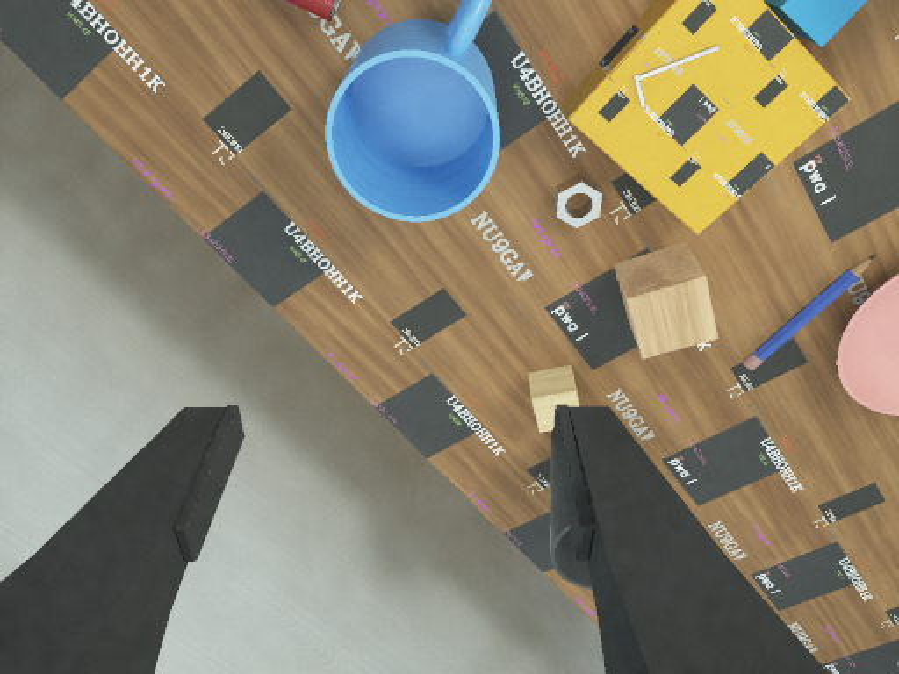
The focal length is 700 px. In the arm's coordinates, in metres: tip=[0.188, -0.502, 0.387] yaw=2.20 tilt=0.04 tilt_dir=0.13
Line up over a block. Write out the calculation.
Block: at (666, 301)
Going straight down, the gripper lands at: (443, 50)
Error right in the picture: about 0.133 m
Error up in the picture: about -0.132 m
Picture right, in the arm's axes = (cos(yaw), sin(yaw)) = (cos(2.20), sin(2.20)) = (-0.589, 0.808)
Picture up, in the arm's axes = (-sin(yaw), cos(yaw)) = (-0.808, -0.589)
Move = error right * picture right + error up * picture up = 0.133 * (-0.589, 0.808) + (-0.132) * (-0.808, -0.589) = (0.028, 0.185) m
New position = tip + move = (0.188, -0.502) + (0.028, 0.185) = (0.216, -0.317) m
Distance to move = sqrt(0.028^2 + 0.185^2) = 0.187 m
Lined up to begin with (within 0.02 m)? 0.187 >= 0.02, so no
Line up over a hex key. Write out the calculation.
Hex key: at (666, 67)
Going straight down, the gripper lands at: (443, 50)
Error right in the picture: about 0.113 m
Error up in the picture: about -0.002 m
Picture right, in the arm's axes = (cos(yaw), sin(yaw)) = (cos(2.20), sin(2.20)) = (-0.589, 0.808)
Picture up, in the arm's axes = (-sin(yaw), cos(yaw)) = (-0.808, -0.589)
Move = error right * picture right + error up * picture up = 0.113 * (-0.589, 0.808) + (-0.002) * (-0.808, -0.589) = (-0.065, 0.092) m
New position = tip + move = (0.188, -0.502) + (-0.065, 0.092) = (0.123, -0.410) m
Distance to move = sqrt((-0.065)^2 + 0.092^2) = 0.113 m
Lined up to begin with (within 0.02 m)? 0.113 >= 0.02, so no
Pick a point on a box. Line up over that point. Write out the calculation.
Box: at (704, 102)
Going straight down, the gripper lands at: (443, 50)
Error right in the picture: about 0.138 m
Error up in the picture: about -0.020 m
Picture right, in the arm's axes = (cos(yaw), sin(yaw)) = (cos(2.20), sin(2.20)) = (-0.589, 0.808)
Picture up, in the arm's axes = (-sin(yaw), cos(yaw)) = (-0.808, -0.589)
Move = error right * picture right + error up * picture up = 0.138 * (-0.589, 0.808) + (-0.020) * (-0.808, -0.589) = (-0.065, 0.123) m
New position = tip + move = (0.188, -0.502) + (-0.065, 0.123) = (0.123, -0.379) m
Distance to move = sqrt((-0.065)^2 + 0.123^2) = 0.139 m
Lined up to begin with (within 0.02 m)? 0.139 >= 0.02, so no
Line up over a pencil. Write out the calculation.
Pencil: at (806, 315)
Going straight down, the gripper lands at: (443, 50)
Error right in the picture: about 0.240 m
Error up in the picture: about -0.165 m
Picture right, in the arm's axes = (cos(yaw), sin(yaw)) = (cos(2.20), sin(2.20)) = (-0.589, 0.808)
Picture up, in the arm's axes = (-sin(yaw), cos(yaw)) = (-0.808, -0.589)
Move = error right * picture right + error up * picture up = 0.240 * (-0.589, 0.808) + (-0.165) * (-0.808, -0.589) = (-0.008, 0.291) m
New position = tip + move = (0.188, -0.502) + (-0.008, 0.291) = (0.180, -0.211) m
Distance to move = sqrt((-0.008)^2 + 0.291^2) = 0.291 m
Lined up to begin with (within 0.02 m)? 0.291 >= 0.02, so no
